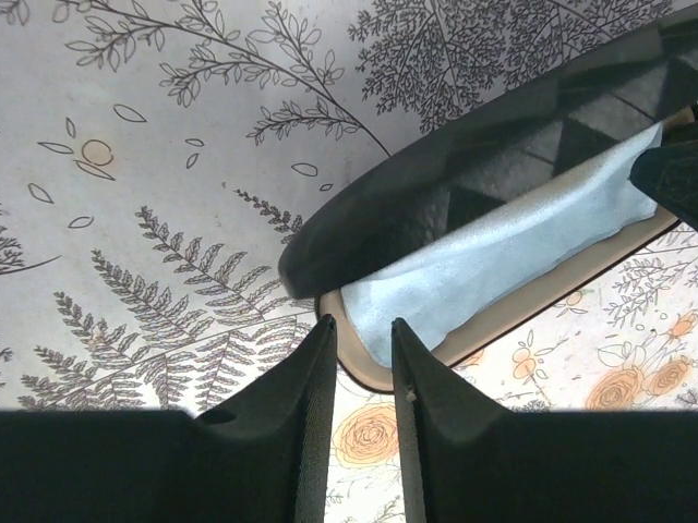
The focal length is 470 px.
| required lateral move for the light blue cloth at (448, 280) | right |
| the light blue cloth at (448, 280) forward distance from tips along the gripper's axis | 1.0 inches |
